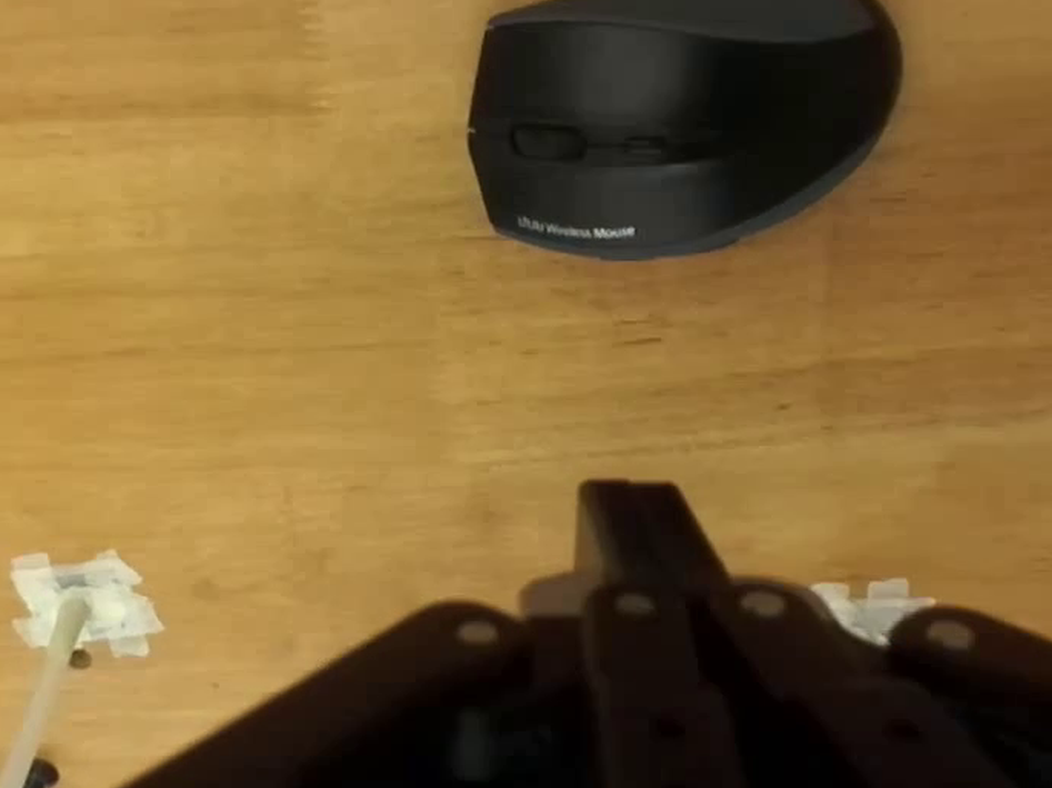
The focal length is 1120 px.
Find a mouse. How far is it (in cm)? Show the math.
Position in the image: (684, 92)
Opposite edges: (475, 174), (897, 37)
Size in pixels = sqrt((897 - 475)^2 + (174 - 37)^2) = 444 px
Physical size: about 10.1 cm
Distance from the camera = focal length * physical size / size in pixels = 1120 * 10.1 / 444 = 25.5 cm
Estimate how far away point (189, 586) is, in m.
0.368
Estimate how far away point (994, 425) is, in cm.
32.9
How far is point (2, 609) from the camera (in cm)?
37.5
